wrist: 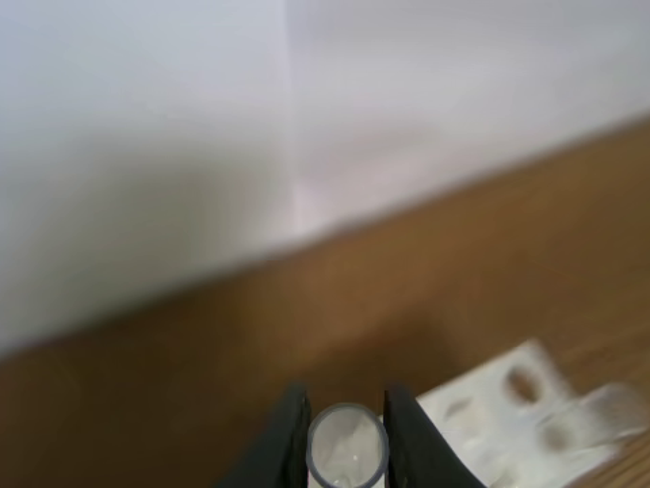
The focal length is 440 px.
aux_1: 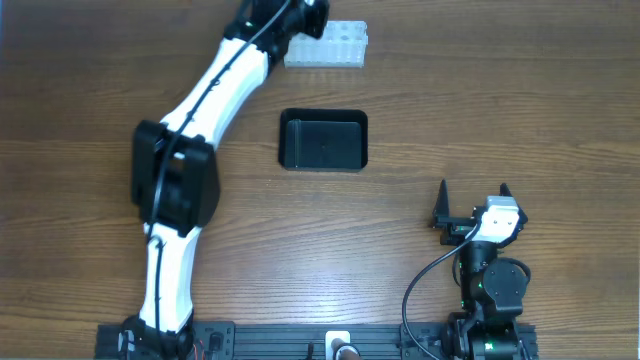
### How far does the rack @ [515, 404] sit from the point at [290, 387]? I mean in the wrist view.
14 cm

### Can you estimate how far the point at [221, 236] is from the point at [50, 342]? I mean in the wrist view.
13 cm

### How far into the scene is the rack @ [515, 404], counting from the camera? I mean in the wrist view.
18 cm

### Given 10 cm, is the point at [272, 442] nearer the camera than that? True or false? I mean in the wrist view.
True

